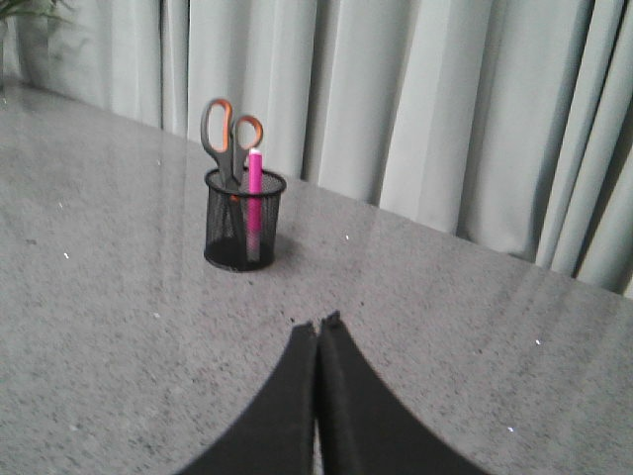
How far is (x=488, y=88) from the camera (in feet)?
2.187

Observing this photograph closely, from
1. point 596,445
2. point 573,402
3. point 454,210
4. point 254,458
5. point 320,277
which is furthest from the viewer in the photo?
point 454,210

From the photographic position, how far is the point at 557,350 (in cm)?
49.2

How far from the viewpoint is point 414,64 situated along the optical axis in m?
0.680

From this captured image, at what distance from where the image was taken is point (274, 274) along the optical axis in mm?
547

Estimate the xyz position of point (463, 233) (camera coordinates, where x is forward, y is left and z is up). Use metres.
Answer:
(0.756, -0.223, -0.009)

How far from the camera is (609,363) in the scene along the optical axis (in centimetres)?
48.6

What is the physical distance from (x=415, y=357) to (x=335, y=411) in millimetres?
394

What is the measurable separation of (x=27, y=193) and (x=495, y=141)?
2.072ft

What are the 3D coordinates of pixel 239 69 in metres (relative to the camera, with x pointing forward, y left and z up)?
(0.871, 0.144, 0.282)

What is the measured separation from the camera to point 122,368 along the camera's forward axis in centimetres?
38.5

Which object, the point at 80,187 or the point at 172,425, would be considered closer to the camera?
the point at 172,425

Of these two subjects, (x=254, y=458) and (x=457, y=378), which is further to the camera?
(x=457, y=378)

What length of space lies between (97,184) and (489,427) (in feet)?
1.936

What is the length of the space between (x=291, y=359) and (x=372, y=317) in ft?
1.365

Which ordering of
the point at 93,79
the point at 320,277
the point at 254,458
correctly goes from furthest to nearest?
the point at 93,79 → the point at 320,277 → the point at 254,458

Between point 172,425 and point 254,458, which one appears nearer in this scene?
point 254,458

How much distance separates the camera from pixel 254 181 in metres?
0.553

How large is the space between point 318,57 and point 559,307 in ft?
1.664

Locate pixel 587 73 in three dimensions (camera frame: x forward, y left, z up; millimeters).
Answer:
(564, -309, 177)

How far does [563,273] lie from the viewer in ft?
2.154

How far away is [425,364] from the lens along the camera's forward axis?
17.48 inches

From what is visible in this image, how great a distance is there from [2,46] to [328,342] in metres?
1.428
